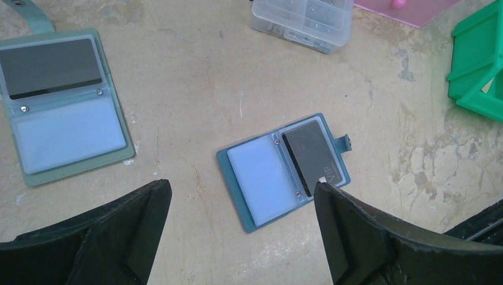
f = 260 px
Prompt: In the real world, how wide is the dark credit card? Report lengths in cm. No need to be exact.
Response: 5 centimetres

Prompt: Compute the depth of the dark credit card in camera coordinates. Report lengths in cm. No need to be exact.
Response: 33 centimetres

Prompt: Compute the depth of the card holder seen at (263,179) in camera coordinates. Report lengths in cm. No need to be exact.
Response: 31 centimetres

